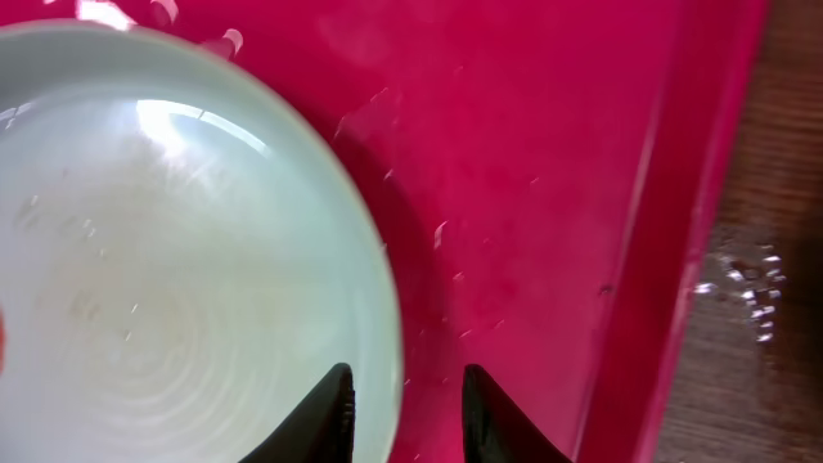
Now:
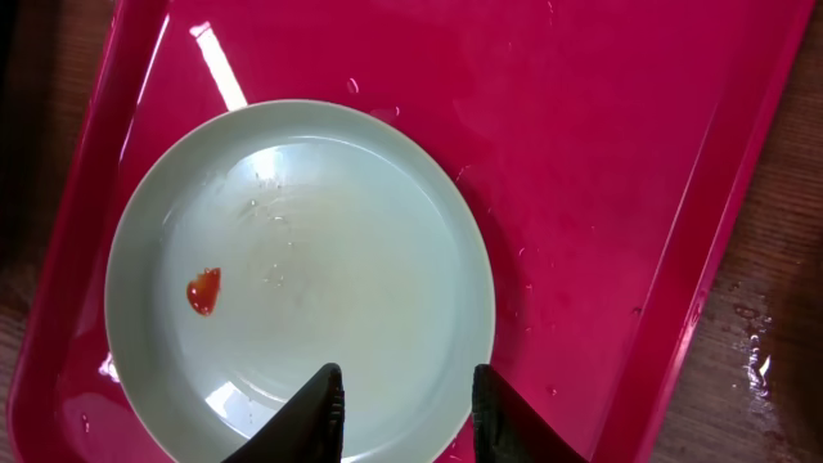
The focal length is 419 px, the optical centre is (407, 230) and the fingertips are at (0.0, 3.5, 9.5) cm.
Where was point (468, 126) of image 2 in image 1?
[343, 55]
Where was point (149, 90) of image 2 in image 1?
out of view
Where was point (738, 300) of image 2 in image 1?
[734, 257]
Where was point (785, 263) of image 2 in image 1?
[789, 199]
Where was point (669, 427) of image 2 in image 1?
[662, 435]
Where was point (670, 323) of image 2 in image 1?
[656, 302]
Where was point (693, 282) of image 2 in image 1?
[680, 243]
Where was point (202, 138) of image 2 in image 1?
out of view
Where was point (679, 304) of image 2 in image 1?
[663, 276]
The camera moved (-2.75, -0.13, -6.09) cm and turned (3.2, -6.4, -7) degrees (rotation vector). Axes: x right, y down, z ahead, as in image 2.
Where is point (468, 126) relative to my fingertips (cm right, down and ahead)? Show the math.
Match in image 1: (343, 55)
Lens distortion: small
Without the rotation = (343, 55) rotated by (-3.2, 6.4, 7) degrees = (411, 80)
Disparity in x = 411 − 468 = -57 px
Pixels from centre = 411 − 407 = 4 px
Depth = (focal length × move right − pixels from centre × move ahead) / disparity = (419 × (-2.75) − 4 × (-6.09)) / (-57) = (-1152.25 − (-24.36)) / (-57) = -1127.89 / (-57) = 19.8 cm
Right of the camera = (x − centre x) × depth / focal length = (468 − 407) × 19.8 / 419 = 2.9 cm
Down from the camera = (y − centre y) × depth / focal length = (126 − 230) × 19.8 / 419 = -4.9 cm
From the fingertips = (right, down, depth) − fingertips = (2.9, -4.9, 19.8) − (0.0, 3.5, 9.5) = (2.9, -8.4, 10.3) cm
Would the fingertips close on that exact spot? no
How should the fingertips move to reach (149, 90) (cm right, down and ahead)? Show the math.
Match in image 1: out of view, so can't triangulate
Depth by eye ≈ 22.3 cm
Right of the camera ≈ -13.9 cm
Down from the camera ≈ -7.5 cm
From the fingertips = (right, down, depth) − fingertips = (-13.9, -7.5, 22.3) − (0.0, 3.5, 9.5) = (-13.9, -11.0, 12.8) cm
Would the fingertips close on that exact spot? no
